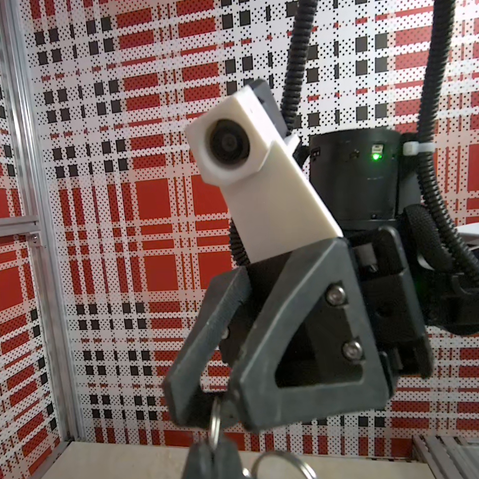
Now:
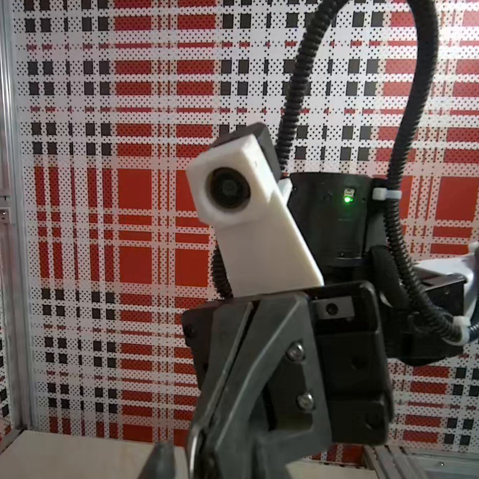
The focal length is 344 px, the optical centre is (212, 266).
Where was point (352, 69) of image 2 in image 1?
[359, 47]
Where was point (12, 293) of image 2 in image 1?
[50, 311]
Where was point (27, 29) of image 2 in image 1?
[40, 62]
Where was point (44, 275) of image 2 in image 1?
[77, 291]
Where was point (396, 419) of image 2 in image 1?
[446, 405]
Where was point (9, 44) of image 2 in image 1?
[26, 79]
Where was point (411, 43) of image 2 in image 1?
[421, 9]
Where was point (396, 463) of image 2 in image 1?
[450, 454]
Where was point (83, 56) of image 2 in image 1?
[93, 79]
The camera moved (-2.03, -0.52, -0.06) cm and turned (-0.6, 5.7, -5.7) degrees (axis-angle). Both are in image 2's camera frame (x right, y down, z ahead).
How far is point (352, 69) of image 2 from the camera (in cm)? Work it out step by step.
Same point in image 1: (359, 47)
Lens distortion: small, but non-square pixels can throw off triangulation
Depth ≈ 58.9 cm
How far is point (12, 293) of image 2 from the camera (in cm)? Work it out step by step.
Same point in image 1: (50, 311)
Lens distortion: small
Without the rotation = (50, 311) rotated by (0.6, -5.7, 5.7) degrees = (2, 291)
Shift in x = 2 - 12 = -10 px
Pixels from centre = 2 - 212 = -210 px
Depth = (focal length · move right - pixels from centre · move ahead) / shift = (344 · (-2.03) - (-210) · (-0.06)) / (-10) = (-698.32 - 12.6) / (-10) = -710.92 / (-10) = 71.1 cm
